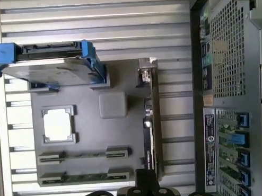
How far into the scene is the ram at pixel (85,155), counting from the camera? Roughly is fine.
about 345 mm
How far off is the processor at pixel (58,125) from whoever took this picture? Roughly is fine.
about 338 mm
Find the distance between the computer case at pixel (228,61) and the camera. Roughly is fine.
about 256 mm
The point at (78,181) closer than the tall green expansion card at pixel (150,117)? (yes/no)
no
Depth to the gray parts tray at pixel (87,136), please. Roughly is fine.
about 351 mm
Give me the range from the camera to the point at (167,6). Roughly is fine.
about 370 mm
